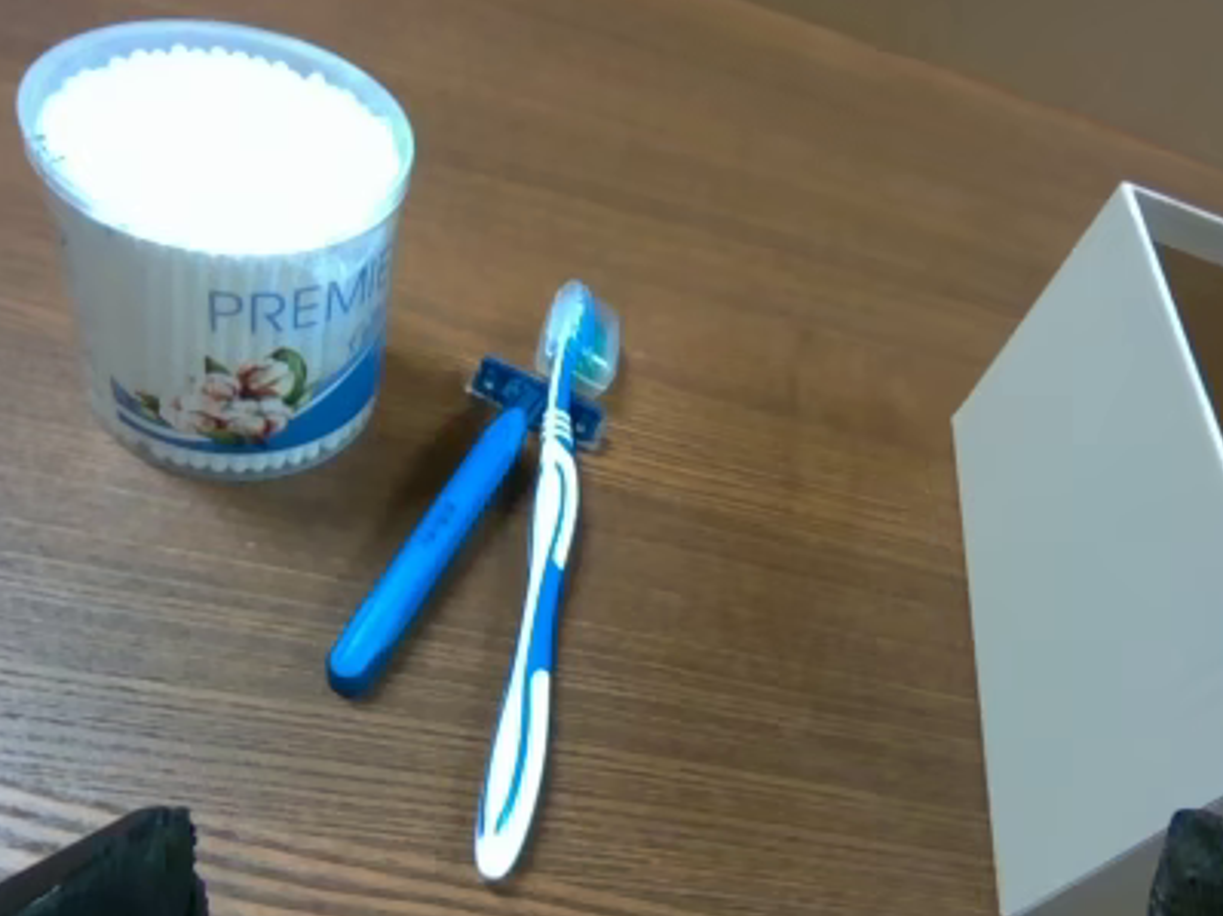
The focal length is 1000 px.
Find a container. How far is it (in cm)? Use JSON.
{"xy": [234, 338], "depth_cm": 22.1}
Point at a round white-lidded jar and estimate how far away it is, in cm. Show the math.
Position in the image: (222, 148)
Endpoints: (216, 22), (216, 476)
Span in the image = 476 - 22 = 454 px
Actual span ≈ 10.9 cm
Depth = focal length × actual span / span in the image = 1000 × 10.9 / 454 = 24.0 cm
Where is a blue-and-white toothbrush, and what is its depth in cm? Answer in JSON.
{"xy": [580, 332], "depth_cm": 30.6}
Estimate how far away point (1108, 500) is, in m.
0.249
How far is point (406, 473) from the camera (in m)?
0.276
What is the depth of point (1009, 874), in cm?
24.8
